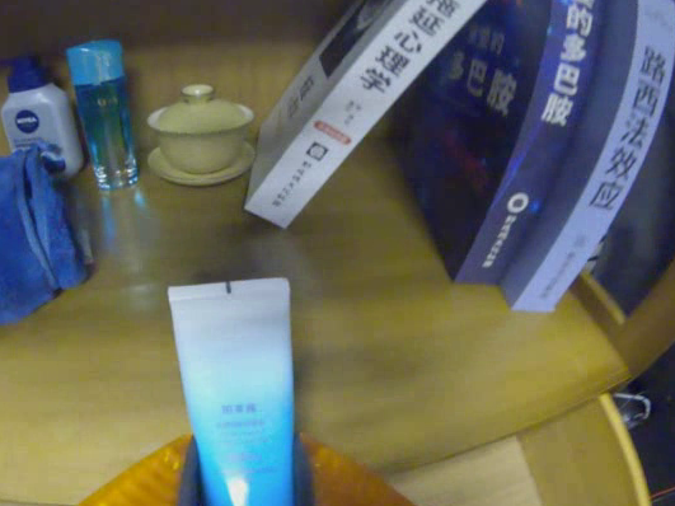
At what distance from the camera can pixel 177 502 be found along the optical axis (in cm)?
8.2

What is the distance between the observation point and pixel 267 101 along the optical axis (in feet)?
1.228

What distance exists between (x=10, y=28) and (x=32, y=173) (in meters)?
0.200

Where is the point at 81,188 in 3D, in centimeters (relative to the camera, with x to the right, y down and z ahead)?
(-21.1, -6.7, 30.0)

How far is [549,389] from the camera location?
0.210 metres

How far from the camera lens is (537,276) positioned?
0.234m

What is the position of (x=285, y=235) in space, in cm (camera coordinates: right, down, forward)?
(-3.5, -1.4, 28.5)

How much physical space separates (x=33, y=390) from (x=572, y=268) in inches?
12.26

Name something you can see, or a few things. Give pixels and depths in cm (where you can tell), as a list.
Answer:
- clear blue bottle (102,111)
- blue-capped bottle (40,125): 26.6 cm
- pulled-out drawer (509,485): 26.1 cm
- saucer (186,178): 30.5 cm
- white-to-blue squeeze tube (235,384): 11.7 cm
- wooden countertop (421,359): 21.6 cm

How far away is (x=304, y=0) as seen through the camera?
0.312m

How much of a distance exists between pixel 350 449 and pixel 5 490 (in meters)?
0.162

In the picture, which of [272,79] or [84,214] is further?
[272,79]

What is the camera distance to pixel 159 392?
0.173 m

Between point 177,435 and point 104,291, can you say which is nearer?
point 177,435

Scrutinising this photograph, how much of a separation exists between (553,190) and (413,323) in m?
0.122

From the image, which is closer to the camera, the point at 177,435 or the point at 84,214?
the point at 177,435

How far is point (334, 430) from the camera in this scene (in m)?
0.174

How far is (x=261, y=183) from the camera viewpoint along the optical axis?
266 mm
